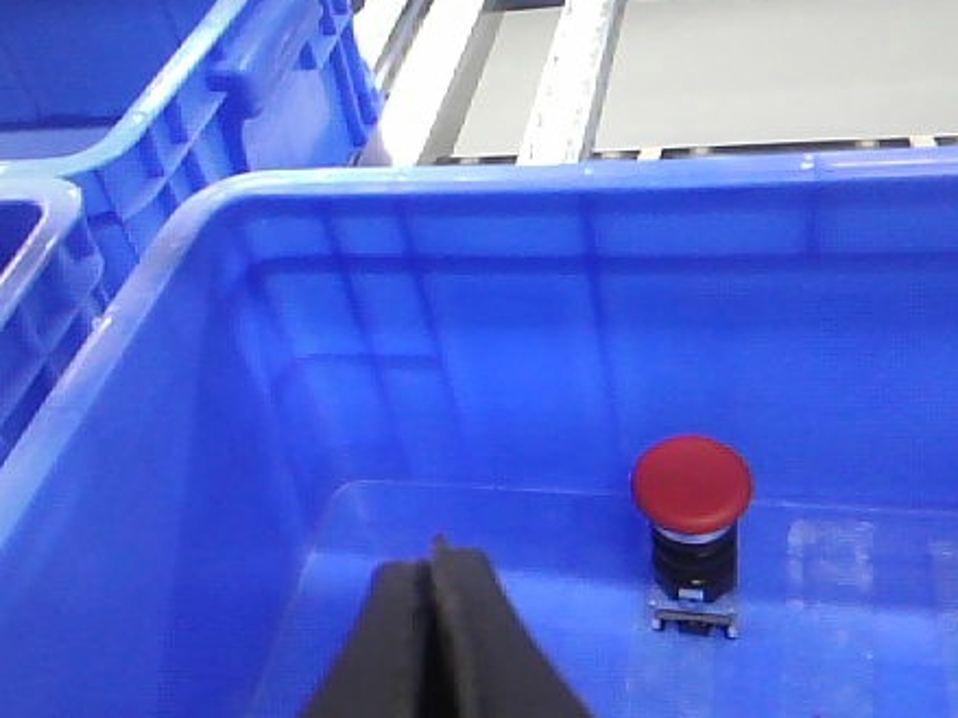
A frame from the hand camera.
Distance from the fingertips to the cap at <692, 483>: 255mm.
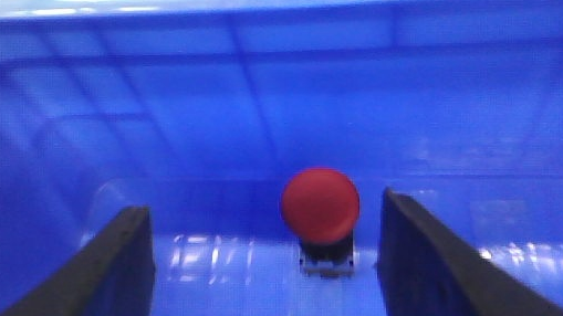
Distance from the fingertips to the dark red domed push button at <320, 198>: 149mm.
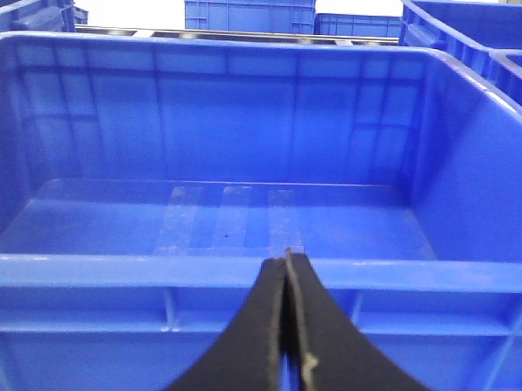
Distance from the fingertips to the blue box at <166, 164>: 384mm.
